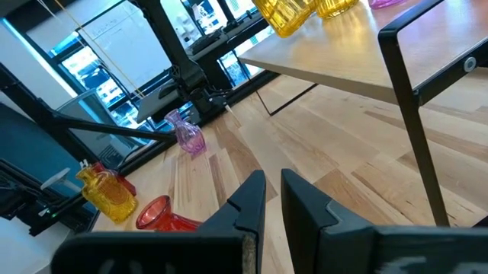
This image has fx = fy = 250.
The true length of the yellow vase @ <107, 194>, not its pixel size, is 13.1cm.
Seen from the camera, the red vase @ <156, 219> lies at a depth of 24.9cm.
